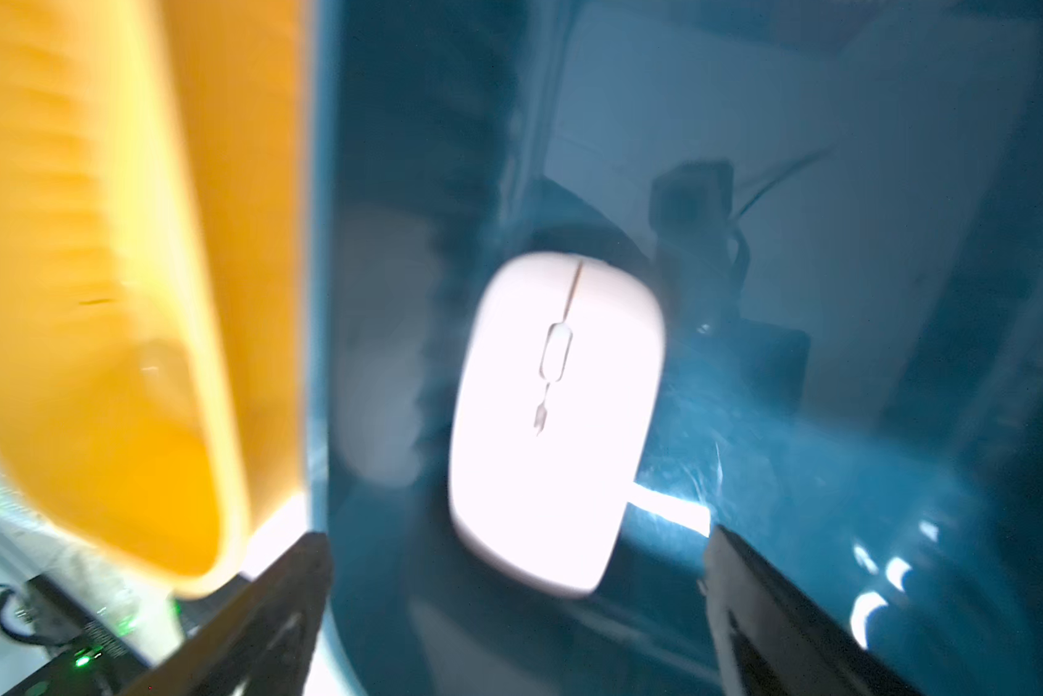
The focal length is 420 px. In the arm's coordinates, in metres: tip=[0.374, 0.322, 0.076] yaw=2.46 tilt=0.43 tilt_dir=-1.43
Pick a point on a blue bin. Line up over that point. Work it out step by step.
Blue bin: pixel (879, 272)
Where the gripper would land: (551, 496)
Error right in the image ~ 0.080 m
Error up in the image ~ 0.061 m
Image right, in the arm's axes = (cos(yaw), sin(yaw)) = (cos(2.46), sin(2.46)) = (-0.777, 0.630)
Image up, in the arm's axes = (-sin(yaw), cos(yaw)) = (-0.630, -0.777)
Move = error right * image right + error up * image up = 0.080 * (-0.777, 0.630) + 0.061 * (-0.630, -0.777) = (-0.101, 0.003) m
New position = tip + move = (0.374, 0.322) + (-0.101, 0.003) = (0.273, 0.325) m
Distance to move = sqrt((-0.101)**2 + 0.003**2) = 0.101 m
Lined up before moving (within 0.02 m)? 0.101 >= 0.02, so no
